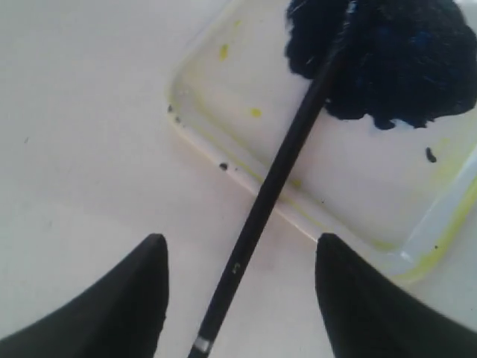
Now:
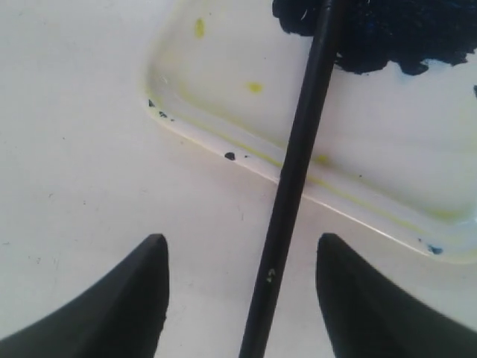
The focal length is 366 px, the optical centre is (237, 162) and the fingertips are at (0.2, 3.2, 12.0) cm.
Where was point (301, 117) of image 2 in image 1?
[287, 144]
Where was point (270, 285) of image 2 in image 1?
[234, 275]
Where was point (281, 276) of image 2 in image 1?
[244, 270]
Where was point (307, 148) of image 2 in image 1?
[286, 170]
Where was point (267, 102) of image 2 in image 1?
[263, 127]
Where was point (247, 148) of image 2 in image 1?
[239, 163]
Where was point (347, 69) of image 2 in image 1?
[332, 113]
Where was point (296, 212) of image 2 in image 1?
[266, 221]
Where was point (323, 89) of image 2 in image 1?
[309, 127]
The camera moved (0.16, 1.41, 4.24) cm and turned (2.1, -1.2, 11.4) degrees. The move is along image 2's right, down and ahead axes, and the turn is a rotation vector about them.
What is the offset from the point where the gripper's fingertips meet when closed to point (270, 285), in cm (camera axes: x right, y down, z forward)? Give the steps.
Match in image 1: (234, 275)
Lens distortion: small
Without the rotation = (234, 275) rotated by (-2.1, 1.2, -11.4) degrees = (266, 287)
Disparity in x = 266 − 270 = -4 px, too small to triangulate
Depth ≈ 15.3 cm
Right of the camera = (x − centre x) × depth ÷ focal length = (270 − 237) × 15.3 ÷ 366 = 1.4 cm
Down from the camera = (y − centre y) × depth ÷ focal length = (285 − 162) × 15.3 ÷ 366 = 5.1 cm
Offset = (right, down, depth) − fingertips = (1.4, 5.1, 15.3) − (0.2, 3.2, 12.0) = (1.2, 1.9, 3.3) cm
Between the fingers? no
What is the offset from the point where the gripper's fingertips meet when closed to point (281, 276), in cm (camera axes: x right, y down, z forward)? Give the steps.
Match in image 1: (244, 270)
Lens distortion: small
Without the rotation = (244, 270) rotated by (-2.1, 1.2, -11.4) degrees = (275, 280)
Disparity in x = 275 − 281 = -6 px, too small to triangulate
Depth ≈ 15.6 cm
Right of the camera = (x − centre x) × depth ÷ focal length = (281 − 237) × 15.6 ÷ 366 = 1.9 cm
Down from the camera = (y − centre y) × depth ÷ focal length = (276 − 162) × 15.6 ÷ 366 = 4.9 cm
Offset = (right, down, depth) − fingertips = (1.9, 4.9, 15.6) − (0.2, 3.2, 12.0) = (1.7, 1.7, 3.6) cm
Between the fingers? no
